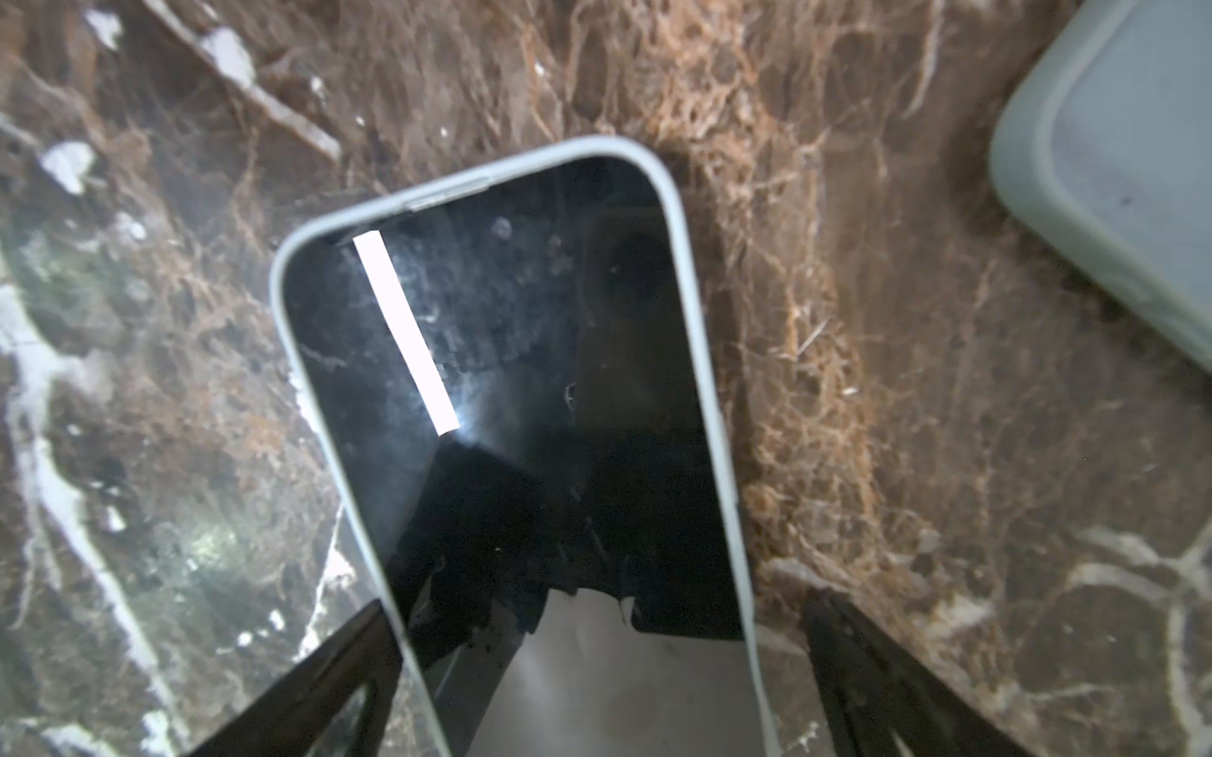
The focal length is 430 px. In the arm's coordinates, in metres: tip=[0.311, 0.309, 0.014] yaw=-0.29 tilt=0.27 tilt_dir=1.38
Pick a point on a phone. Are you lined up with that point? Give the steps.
Phone: pixel (490, 313)
Spot straight below the gripper: (601, 618)
Offset right in the image: about -0.019 m
Offset up in the image: about 0.063 m
Image right, in the arm's axes = (cos(yaw), sin(yaw)) = (cos(-0.29), sin(-0.29)) = (0.958, -0.286)
Image up, in the arm's axes = (-sin(yaw), cos(yaw)) = (0.286, 0.958)
Move = offset right * image right + offset up * image up = -0.019 * (0.958, -0.286) + 0.063 * (0.286, 0.958) = (0.000, 0.066) m
Target = tip + move = (0.311, 0.309) + (0.000, 0.066) = (0.311, 0.375) m
Distance to move = sqrt(0.000^2 + 0.066^2) = 0.066 m
Lined up (within 0.02 m)? 0.066 >= 0.02, so no
